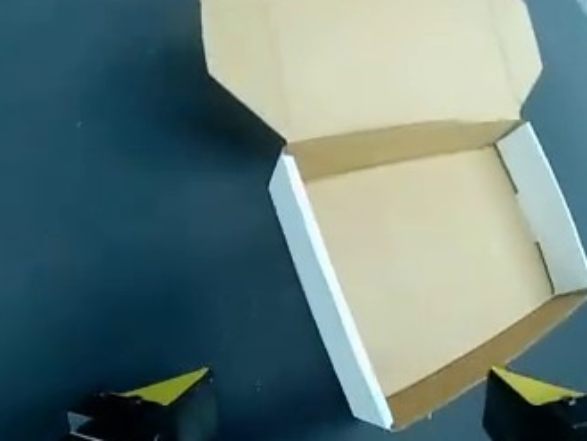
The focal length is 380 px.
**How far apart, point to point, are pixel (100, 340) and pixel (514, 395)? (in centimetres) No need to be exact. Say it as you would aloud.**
eighteen centimetres

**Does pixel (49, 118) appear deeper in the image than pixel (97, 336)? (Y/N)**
Y

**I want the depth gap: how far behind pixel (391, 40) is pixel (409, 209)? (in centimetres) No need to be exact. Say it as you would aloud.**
four centimetres

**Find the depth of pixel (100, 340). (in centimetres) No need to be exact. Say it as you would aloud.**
seventeen centimetres

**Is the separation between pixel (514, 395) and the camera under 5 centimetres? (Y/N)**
N

